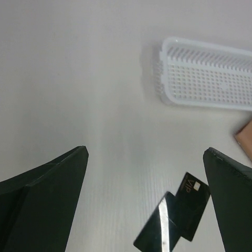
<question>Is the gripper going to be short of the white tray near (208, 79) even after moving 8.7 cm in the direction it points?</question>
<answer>Yep.</answer>
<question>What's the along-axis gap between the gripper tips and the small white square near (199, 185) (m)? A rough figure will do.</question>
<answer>About 0.05 m.</answer>
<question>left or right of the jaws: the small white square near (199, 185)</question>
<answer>The answer is right.</answer>
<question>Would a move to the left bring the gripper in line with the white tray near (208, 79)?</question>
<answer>Nope.</answer>
